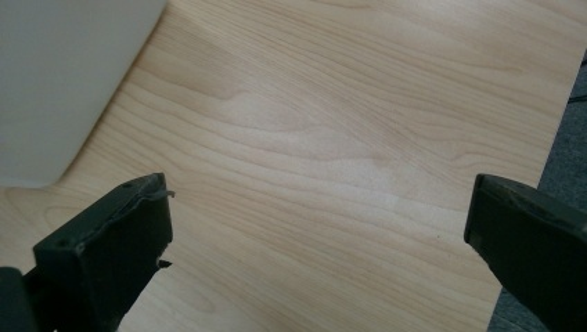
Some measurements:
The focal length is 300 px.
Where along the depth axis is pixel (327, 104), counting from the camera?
20.0 centimetres
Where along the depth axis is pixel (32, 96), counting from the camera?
14.6 centimetres
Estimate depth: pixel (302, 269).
18.1 centimetres
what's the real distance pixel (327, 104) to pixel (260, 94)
4.5 centimetres
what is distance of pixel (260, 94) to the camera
20.2 centimetres
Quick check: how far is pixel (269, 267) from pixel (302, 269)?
2.0 centimetres
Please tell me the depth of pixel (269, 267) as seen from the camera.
18.1 centimetres
